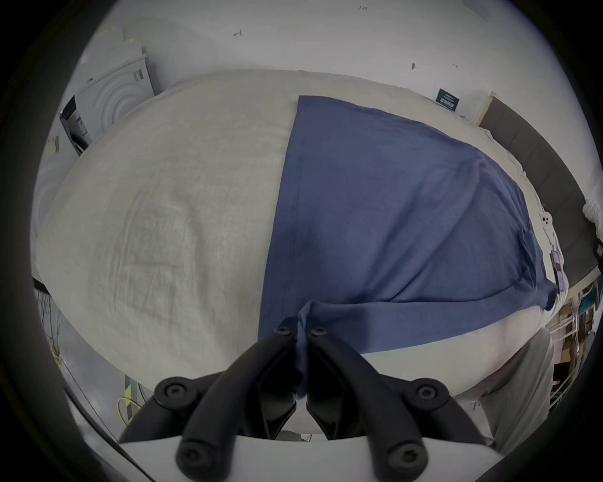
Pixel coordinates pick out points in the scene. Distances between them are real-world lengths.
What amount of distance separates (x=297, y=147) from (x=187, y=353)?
0.249 m

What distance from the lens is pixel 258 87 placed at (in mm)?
365

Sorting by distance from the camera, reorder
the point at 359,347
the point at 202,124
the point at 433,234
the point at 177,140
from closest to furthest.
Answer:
1. the point at 359,347
2. the point at 433,234
3. the point at 177,140
4. the point at 202,124

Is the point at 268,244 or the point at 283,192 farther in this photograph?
the point at 283,192

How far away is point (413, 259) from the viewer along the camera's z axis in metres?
0.142

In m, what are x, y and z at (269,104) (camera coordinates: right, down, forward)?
(-0.066, -0.282, 0.290)

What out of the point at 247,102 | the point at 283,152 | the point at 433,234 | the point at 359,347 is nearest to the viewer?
the point at 359,347

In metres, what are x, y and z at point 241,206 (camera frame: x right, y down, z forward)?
(-0.059, -0.034, 0.165)

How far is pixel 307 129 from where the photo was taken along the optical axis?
0.762ft

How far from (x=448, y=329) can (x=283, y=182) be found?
0.733ft

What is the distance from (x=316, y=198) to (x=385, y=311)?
4.62 inches

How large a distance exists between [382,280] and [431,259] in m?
0.063

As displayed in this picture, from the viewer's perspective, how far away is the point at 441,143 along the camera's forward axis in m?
0.269

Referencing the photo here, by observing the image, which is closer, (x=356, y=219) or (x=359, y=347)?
(x=359, y=347)

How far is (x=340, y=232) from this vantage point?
151mm

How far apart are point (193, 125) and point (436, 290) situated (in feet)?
1.462

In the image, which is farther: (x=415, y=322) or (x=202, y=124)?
(x=202, y=124)

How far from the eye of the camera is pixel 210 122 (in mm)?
252

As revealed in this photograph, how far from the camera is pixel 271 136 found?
226 mm

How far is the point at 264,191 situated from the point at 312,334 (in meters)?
0.141

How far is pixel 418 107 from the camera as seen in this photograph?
420 millimetres

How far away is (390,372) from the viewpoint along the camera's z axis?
0.357 feet

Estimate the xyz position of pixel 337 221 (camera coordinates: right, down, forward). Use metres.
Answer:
(0.031, -0.018, 0.157)
